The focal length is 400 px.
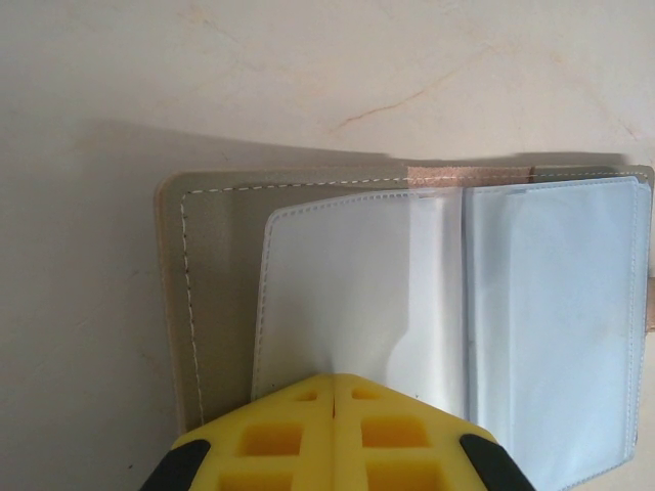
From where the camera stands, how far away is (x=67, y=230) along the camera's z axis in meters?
0.07

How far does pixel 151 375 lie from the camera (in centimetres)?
7.9

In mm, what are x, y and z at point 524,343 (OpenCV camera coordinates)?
(57, 29, 117)

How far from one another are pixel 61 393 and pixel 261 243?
46 millimetres

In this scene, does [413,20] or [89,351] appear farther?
[413,20]

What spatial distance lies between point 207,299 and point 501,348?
8.3 cm

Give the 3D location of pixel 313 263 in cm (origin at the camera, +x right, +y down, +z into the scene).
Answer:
(-0.3, 0.4, 8.9)

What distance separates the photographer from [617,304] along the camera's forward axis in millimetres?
133

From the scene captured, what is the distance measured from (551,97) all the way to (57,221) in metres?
0.13

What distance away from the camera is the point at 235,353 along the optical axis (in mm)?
84

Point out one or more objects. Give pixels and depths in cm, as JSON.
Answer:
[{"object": "card holder", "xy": [219, 236], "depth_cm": 8.0}]

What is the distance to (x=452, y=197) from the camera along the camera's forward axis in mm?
102

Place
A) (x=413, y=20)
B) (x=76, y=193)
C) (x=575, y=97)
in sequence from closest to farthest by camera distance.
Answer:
(x=76, y=193) < (x=413, y=20) < (x=575, y=97)

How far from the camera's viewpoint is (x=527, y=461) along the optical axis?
4.83 inches

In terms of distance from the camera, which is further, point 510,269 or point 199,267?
point 510,269

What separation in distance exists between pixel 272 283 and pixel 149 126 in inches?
1.54

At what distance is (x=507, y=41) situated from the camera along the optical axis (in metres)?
0.11

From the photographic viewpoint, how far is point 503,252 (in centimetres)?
10.9
